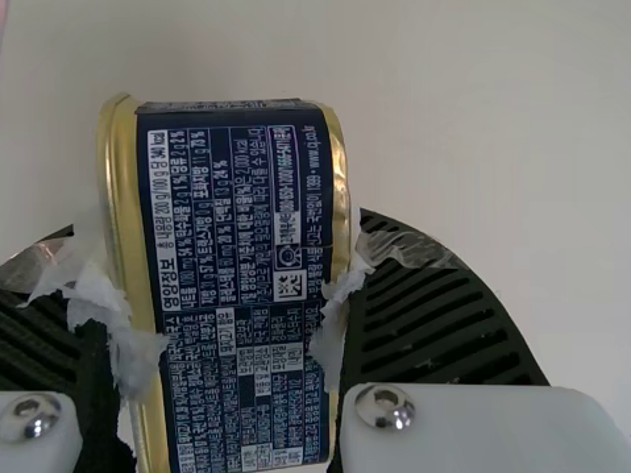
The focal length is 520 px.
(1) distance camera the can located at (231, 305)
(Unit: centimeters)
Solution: 10.6 centimeters
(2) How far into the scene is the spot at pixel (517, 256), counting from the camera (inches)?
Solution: 10.6 inches
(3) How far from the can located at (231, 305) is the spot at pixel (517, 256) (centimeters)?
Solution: 20.2 centimeters
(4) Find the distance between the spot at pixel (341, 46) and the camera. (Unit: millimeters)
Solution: 236 millimeters
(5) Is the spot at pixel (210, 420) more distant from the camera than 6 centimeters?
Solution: yes
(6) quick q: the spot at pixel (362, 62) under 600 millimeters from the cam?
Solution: yes
